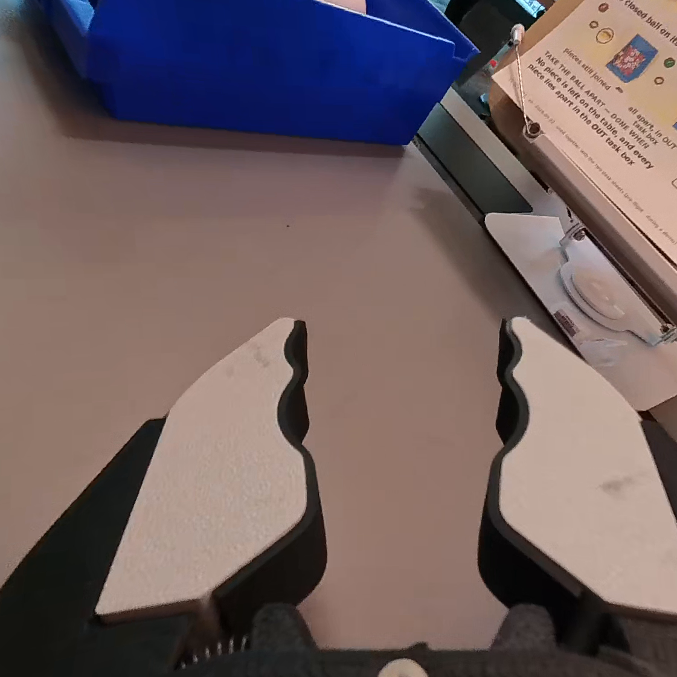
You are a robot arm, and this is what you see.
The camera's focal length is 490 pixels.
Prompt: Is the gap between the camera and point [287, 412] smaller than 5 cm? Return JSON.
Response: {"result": false}

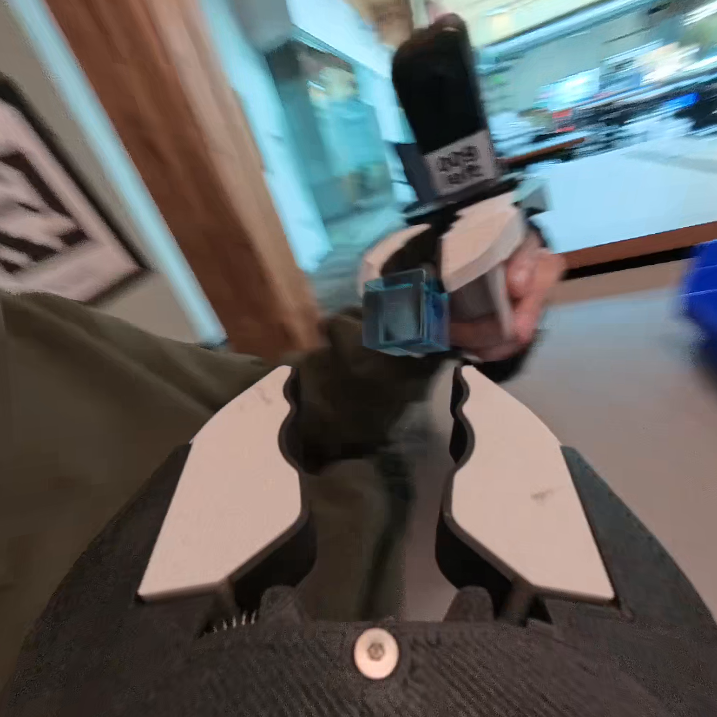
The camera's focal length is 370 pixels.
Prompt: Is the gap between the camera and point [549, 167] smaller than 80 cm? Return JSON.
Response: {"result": false}

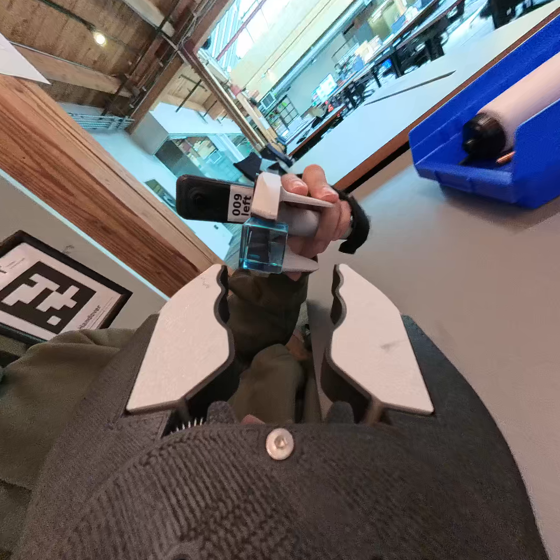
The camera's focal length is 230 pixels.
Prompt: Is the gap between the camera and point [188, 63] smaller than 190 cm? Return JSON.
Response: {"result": false}

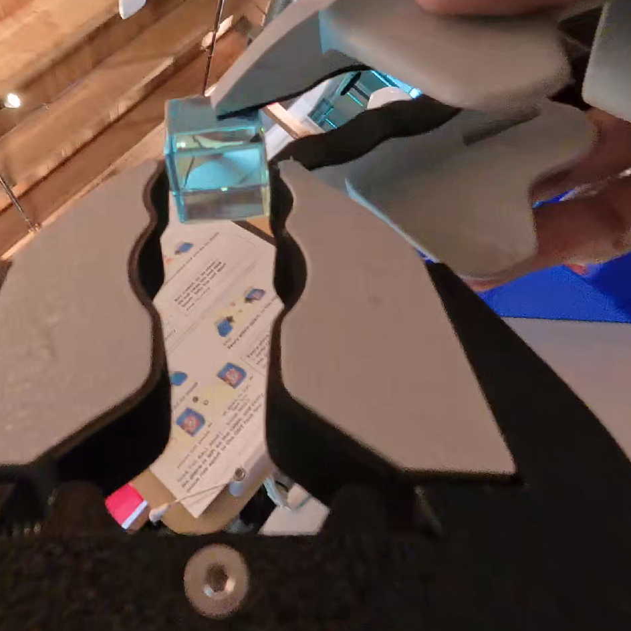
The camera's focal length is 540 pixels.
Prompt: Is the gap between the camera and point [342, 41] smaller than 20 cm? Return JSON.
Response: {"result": true}

